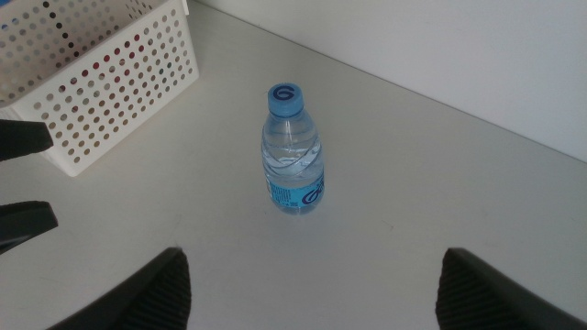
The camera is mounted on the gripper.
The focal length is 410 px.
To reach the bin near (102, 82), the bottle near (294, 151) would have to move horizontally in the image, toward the left.
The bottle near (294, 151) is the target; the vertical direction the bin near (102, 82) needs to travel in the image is down.
